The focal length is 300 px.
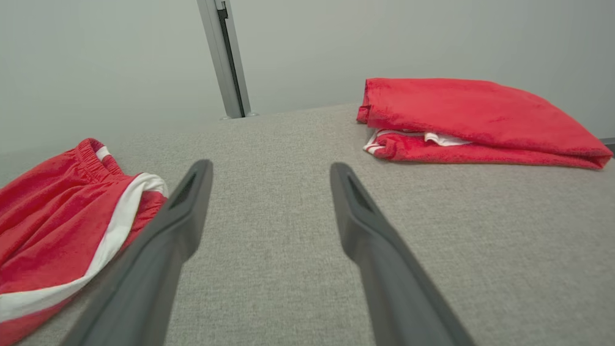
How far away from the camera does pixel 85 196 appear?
0.240 metres

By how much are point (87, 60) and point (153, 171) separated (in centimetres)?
52.7

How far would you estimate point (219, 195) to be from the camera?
0.275 metres

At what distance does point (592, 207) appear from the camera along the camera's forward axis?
24.8 centimetres

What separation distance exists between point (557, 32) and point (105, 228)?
902 millimetres

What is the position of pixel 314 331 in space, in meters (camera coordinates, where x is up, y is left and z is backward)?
(-0.091, -0.004, -0.179)

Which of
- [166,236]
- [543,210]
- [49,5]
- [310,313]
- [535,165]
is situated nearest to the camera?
[166,236]

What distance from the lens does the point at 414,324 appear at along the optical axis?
6.3cm

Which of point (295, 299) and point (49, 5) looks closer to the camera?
point (295, 299)

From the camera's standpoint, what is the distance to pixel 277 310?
7.41 inches

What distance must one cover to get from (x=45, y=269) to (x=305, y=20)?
0.610 meters

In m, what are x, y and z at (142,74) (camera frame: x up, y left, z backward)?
(0.234, 0.390, -0.657)

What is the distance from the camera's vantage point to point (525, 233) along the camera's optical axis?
229mm

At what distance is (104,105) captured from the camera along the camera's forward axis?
692 millimetres

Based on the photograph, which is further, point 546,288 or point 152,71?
point 152,71

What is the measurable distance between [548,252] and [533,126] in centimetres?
14.9

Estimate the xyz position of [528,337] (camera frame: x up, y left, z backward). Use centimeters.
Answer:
(-8.8, -11.8, -17.4)

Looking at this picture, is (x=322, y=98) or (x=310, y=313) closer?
(x=310, y=313)

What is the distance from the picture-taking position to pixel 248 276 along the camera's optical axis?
20.7 cm

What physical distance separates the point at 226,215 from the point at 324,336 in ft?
0.404

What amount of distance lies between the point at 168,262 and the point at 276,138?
0.998ft

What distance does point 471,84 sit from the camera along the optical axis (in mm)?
365

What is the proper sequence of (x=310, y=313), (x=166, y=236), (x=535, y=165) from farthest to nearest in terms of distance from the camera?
(x=535, y=165), (x=310, y=313), (x=166, y=236)
